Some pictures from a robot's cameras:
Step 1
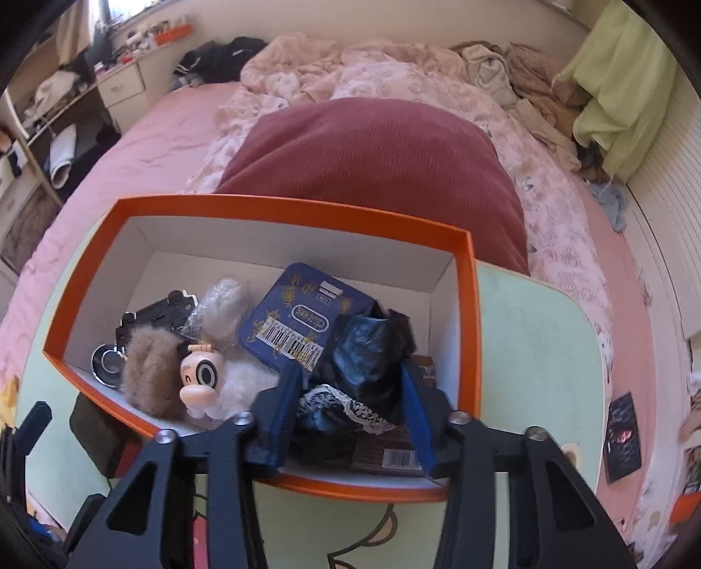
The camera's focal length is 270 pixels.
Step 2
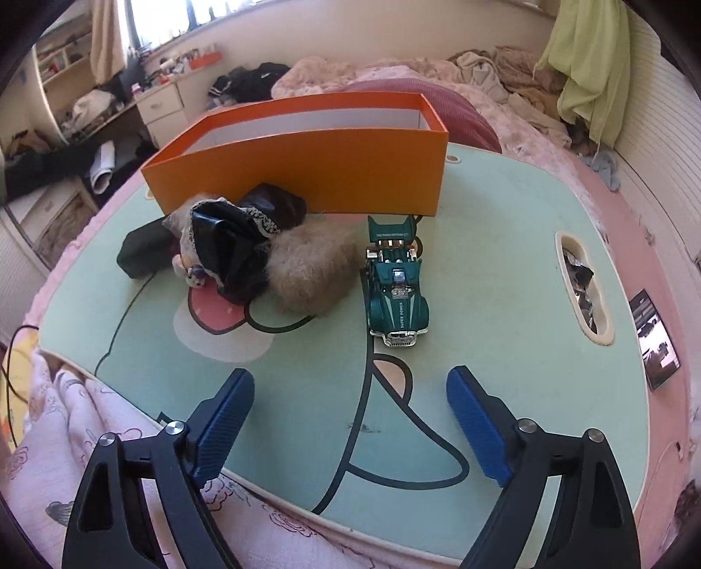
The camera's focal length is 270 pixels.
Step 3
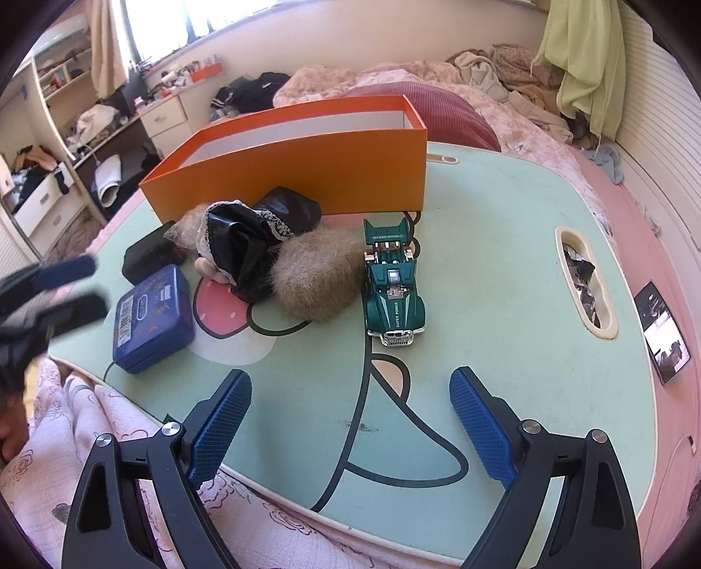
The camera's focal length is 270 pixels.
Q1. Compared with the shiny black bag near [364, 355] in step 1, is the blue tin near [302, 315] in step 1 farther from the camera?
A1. yep

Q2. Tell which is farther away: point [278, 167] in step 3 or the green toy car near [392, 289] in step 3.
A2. In terms of distance to the camera, between point [278, 167] in step 3 and the green toy car near [392, 289] in step 3 the larger belongs to point [278, 167] in step 3.

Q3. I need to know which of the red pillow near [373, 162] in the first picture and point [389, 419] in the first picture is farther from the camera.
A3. Comparing how far the red pillow near [373, 162] in the first picture and point [389, 419] in the first picture are from the camera, the farther is the red pillow near [373, 162] in the first picture.

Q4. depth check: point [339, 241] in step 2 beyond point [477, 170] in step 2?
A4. nope

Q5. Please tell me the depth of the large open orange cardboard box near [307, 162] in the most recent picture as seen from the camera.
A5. Relative to the camera, the large open orange cardboard box near [307, 162] in the most recent picture sits at a depth of 17.3 cm.

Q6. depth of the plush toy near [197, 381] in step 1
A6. From the lens, the plush toy near [197, 381] in step 1 is about 12.2 cm away.

